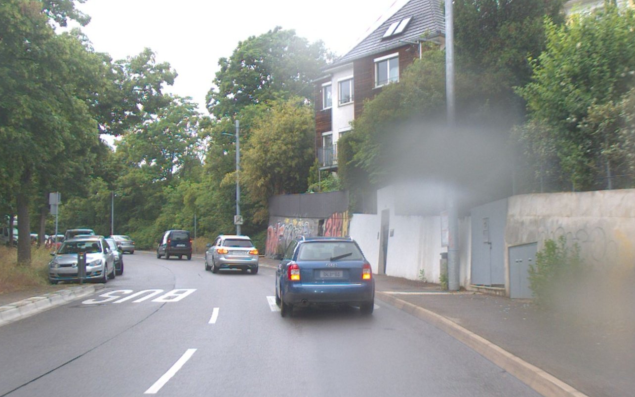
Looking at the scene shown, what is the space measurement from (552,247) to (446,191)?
6.56 metres

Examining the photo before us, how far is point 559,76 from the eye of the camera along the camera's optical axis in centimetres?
1389

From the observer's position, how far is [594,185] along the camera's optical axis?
13.2 metres

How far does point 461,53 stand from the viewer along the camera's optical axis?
21986 millimetres

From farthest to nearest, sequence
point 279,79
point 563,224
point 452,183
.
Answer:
1. point 279,79
2. point 452,183
3. point 563,224

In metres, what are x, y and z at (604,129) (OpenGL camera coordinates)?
(4.56, 1.05, -12.48)

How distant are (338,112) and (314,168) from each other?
3457 mm

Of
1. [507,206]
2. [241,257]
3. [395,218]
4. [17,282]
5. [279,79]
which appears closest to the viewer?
[507,206]

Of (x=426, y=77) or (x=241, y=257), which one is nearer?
(x=426, y=77)

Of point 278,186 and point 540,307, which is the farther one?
point 278,186

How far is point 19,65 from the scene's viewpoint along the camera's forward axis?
852 inches

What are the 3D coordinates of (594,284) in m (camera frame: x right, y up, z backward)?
(4.26, -1.25, -11.98)

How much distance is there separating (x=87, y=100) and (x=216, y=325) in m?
18.0

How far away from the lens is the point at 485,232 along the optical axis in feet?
61.3

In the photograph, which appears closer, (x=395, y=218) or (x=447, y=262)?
(x=447, y=262)

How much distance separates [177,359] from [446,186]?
12167mm

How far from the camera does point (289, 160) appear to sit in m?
48.7

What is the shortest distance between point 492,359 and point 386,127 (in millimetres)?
13999

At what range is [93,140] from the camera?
25.1m

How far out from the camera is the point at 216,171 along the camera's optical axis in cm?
5837

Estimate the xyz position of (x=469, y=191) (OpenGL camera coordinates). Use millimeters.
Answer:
(3893, 174, -20199)

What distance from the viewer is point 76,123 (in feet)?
80.8

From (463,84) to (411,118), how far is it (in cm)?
280
